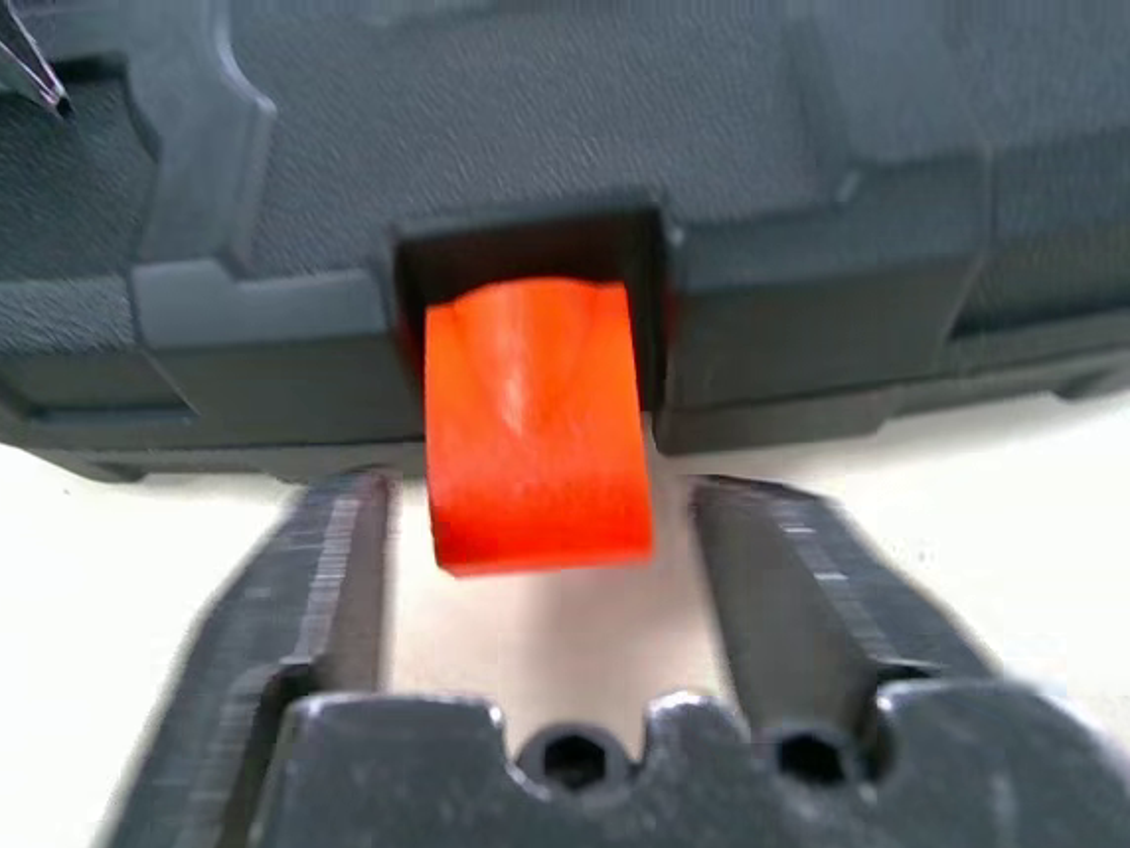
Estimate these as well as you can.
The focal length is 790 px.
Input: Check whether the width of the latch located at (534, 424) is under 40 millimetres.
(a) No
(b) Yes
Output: b
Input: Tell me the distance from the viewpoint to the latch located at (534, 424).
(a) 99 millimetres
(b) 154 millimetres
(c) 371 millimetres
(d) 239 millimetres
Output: a
